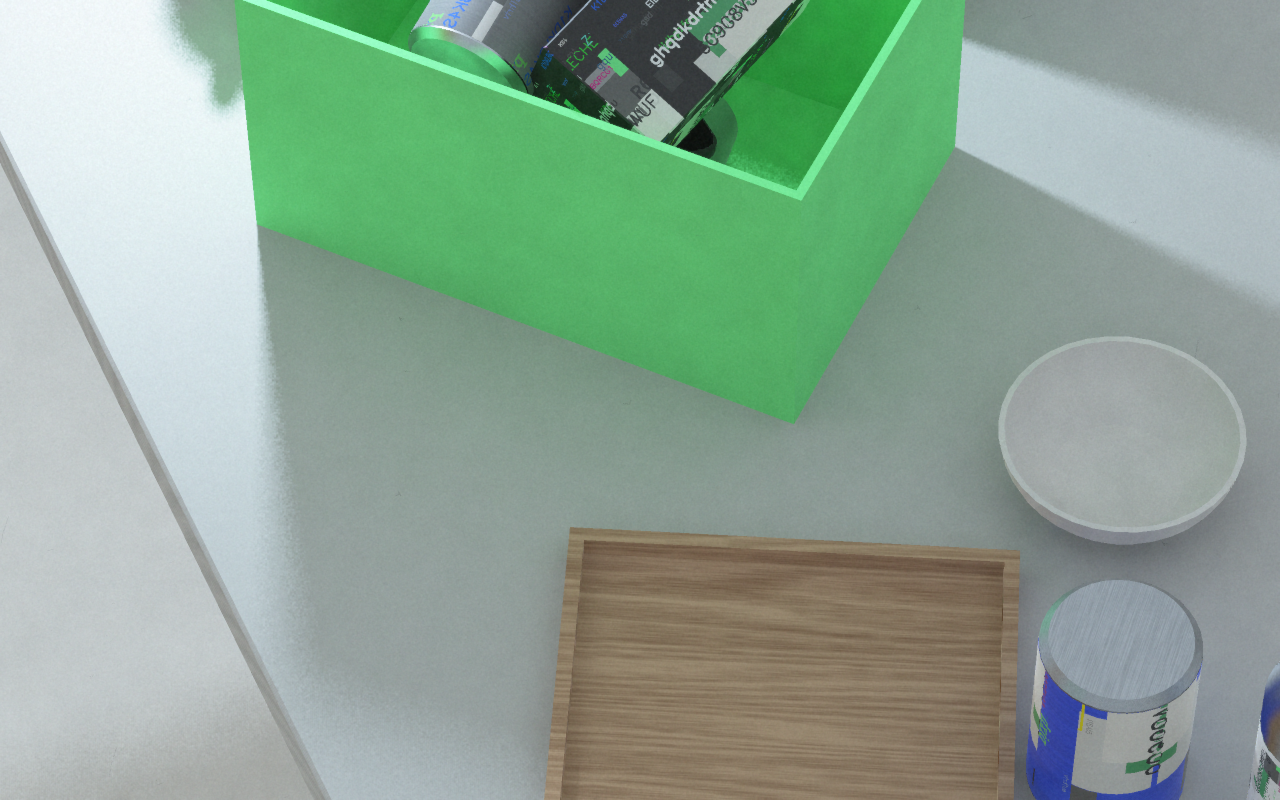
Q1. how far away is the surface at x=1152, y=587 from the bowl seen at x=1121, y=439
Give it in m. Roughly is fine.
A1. 0.2 m

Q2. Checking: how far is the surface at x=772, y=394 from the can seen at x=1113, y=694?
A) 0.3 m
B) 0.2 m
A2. A

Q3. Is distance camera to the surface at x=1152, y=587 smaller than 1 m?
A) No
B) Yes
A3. A

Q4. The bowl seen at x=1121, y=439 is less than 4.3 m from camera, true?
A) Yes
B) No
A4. A

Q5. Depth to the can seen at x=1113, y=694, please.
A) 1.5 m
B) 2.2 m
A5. B

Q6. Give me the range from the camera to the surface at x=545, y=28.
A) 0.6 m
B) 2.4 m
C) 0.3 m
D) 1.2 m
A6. B

